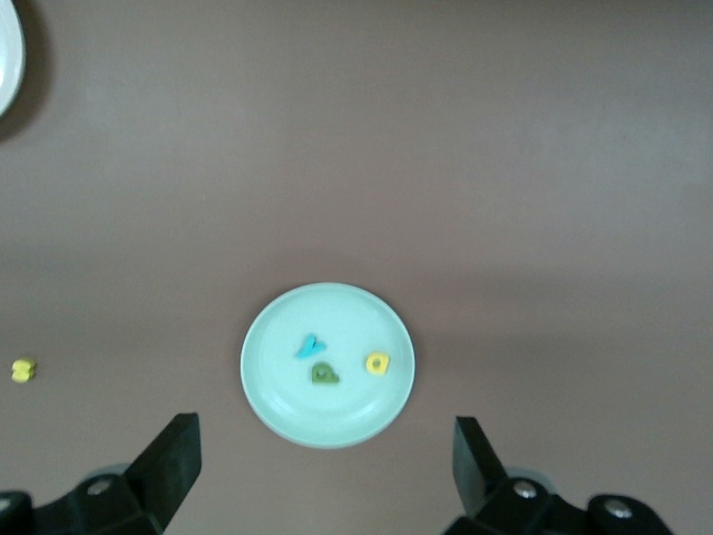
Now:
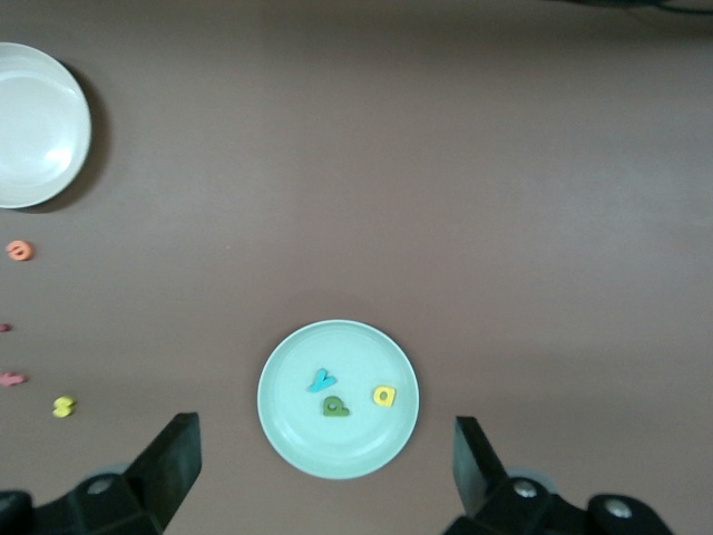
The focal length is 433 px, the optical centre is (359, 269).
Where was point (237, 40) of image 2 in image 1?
out of view
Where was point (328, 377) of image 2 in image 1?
[317, 343]
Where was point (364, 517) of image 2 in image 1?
[353, 481]
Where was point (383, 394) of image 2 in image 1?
[376, 361]
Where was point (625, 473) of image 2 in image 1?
[617, 440]
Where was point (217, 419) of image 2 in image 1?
[197, 385]
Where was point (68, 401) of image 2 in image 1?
[27, 364]
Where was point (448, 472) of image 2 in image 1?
[441, 438]
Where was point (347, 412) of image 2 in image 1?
[337, 379]
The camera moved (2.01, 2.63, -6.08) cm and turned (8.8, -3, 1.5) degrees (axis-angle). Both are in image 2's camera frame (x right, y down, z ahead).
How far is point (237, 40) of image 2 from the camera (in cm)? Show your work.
Match in image 1: out of view, so can't triangulate
Depth ≈ 53.8 cm
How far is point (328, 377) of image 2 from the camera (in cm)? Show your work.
Match in image 1: (317, 343)
Lens distortion: small
Without the rotation = (317, 343) rotated by (-8.8, 3, -1.5) degrees = (342, 414)
Shift in y = 414 − 377 = 37 px
Pixels from centre = 414 − 269 = 145 px
Depth = (focal length × move down − pixels from centre × move ahead) ÷ shift = (433 × 2.63 − 145 × (-6.08)) ÷ 37 = (1138.79 − (-881.6)) ÷ 37 = 2020.39 ÷ 37 = 54.6 cm
